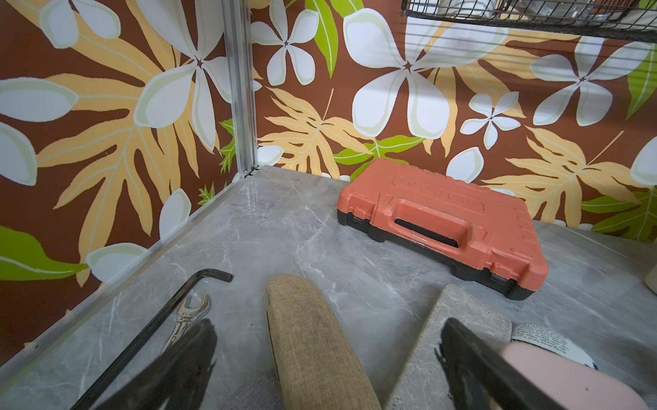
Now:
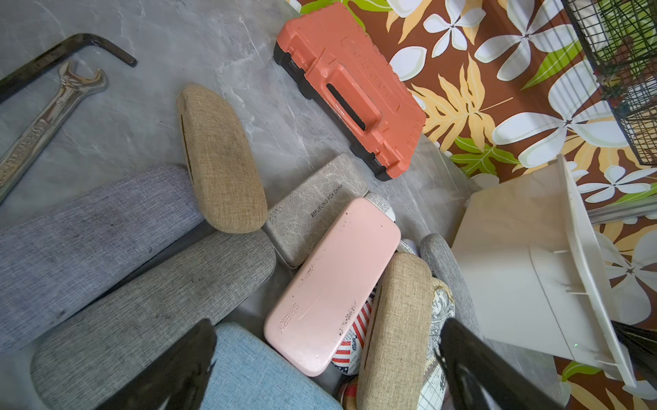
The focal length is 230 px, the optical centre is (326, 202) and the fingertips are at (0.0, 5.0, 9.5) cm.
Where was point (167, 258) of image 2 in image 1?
out of view
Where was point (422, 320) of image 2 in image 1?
out of view
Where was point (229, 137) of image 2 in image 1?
[313, 317]
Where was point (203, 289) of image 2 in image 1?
out of view
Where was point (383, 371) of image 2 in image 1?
out of view
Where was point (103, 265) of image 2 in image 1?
out of view
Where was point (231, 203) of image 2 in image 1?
out of view
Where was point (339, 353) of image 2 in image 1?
out of view
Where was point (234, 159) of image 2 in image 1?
[323, 344]
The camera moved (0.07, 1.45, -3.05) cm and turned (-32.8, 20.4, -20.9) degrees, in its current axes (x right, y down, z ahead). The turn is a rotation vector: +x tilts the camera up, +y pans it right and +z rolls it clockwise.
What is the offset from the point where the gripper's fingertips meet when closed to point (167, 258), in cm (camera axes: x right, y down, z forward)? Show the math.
In image 1: out of view, so can't triangulate
Depth ~ 19.0 cm
Right of the camera ~ -13.2 cm
Down from the camera ~ 4.4 cm
From the fingertips = (right, down, depth) - fingertips = (-13.2, 4.4, 19.0) - (0.0, 5.0, 9.5) = (-13.2, -0.6, 9.5) cm
If I closed now, would that point be between the fingertips? no
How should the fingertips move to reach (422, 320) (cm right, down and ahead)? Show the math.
In image 1: out of view, so can't triangulate
Depth ~ 23.9 cm
Right of the camera ~ 9.9 cm
Down from the camera ~ 11.5 cm
From the fingertips = (right, down, depth) - fingertips = (9.9, 11.5, 23.9) - (0.0, 5.0, 9.5) = (9.9, 6.5, 14.4) cm
If I closed now, would that point be between the fingertips? no
